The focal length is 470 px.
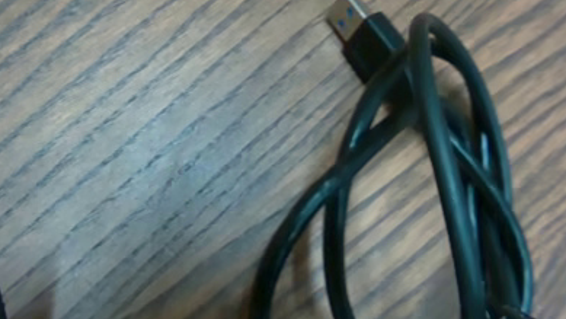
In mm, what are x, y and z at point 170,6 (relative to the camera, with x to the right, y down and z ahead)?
(-37, -50, 151)

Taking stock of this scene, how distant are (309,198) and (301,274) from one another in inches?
0.89

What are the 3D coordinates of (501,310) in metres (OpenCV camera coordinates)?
(0.040, 0.028, 0.091)

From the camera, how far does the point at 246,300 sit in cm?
13.7

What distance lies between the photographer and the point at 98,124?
0.455ft

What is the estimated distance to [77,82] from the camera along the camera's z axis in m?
0.140

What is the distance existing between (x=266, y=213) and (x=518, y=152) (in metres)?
0.088

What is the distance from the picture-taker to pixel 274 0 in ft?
0.520

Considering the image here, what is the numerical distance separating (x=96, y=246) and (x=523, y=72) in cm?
15.2

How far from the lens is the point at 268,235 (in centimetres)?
14.2

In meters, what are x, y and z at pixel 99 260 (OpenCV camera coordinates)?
(-0.052, 0.029, 0.131)

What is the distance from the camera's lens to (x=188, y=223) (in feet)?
0.453

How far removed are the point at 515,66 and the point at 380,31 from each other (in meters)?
0.056

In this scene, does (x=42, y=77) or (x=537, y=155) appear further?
(x=537, y=155)

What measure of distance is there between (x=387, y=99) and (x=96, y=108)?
9.1 centimetres

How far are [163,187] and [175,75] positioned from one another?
0.036 m

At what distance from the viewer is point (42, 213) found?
0.131m

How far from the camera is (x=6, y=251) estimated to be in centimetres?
12.7

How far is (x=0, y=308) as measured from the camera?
0.298ft

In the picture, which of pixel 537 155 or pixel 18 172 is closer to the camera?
pixel 18 172
